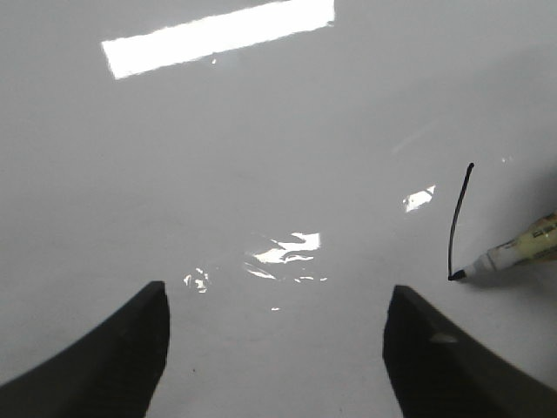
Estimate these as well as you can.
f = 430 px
**Estimate the distance from the camera to point <291, 314>. Use cm. Number only.**
24.5

**Estimate the distance from the camera to point <3, 219>. Use cm. Number only.**
21.2

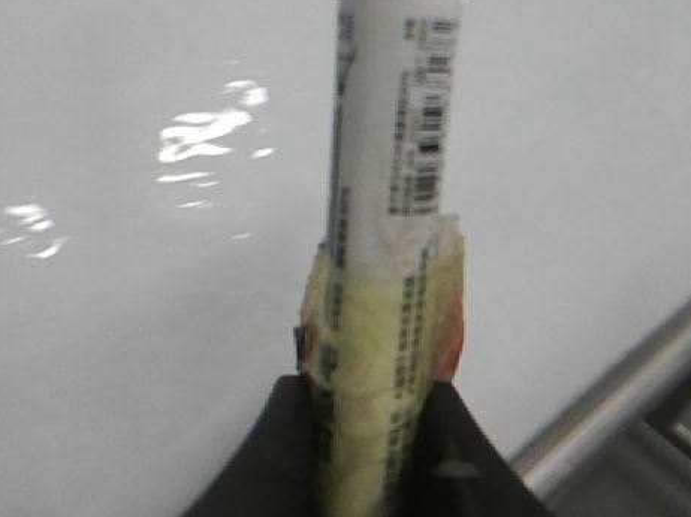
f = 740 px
**Estimate the distance from the camera to point <361, 105>. Use cm. Number only.**
9.0

**Estimate the distance from the camera to point <458, 502>. Use cm. Number only.**
8.1

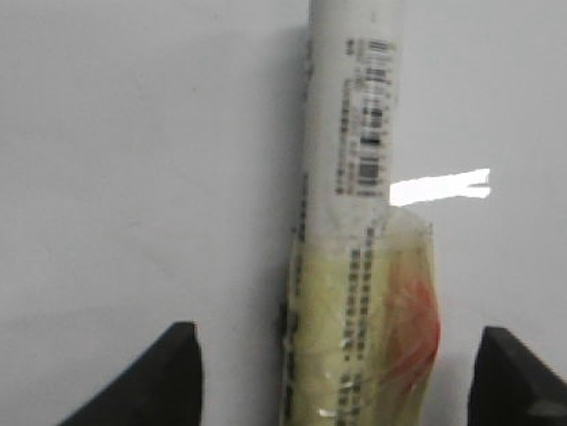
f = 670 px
**Estimate the distance from the camera to point <524, 310>. Use cm. Number only.**
13.7

**Estimate the distance from the camera to point <55, 139>. Use cm. Number only.**
13.0

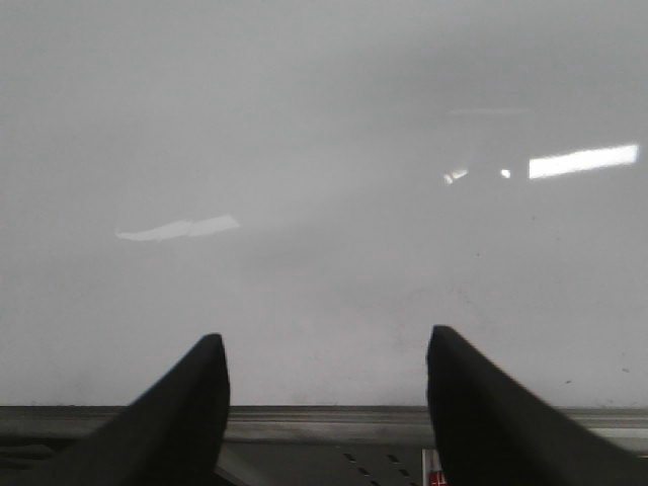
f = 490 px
**Estimate the distance from the camera to point <141, 75>. Use cm. Number only.**
24.7

**Estimate the distance from the camera to point <148, 63>. Use cm. Number only.**
24.4

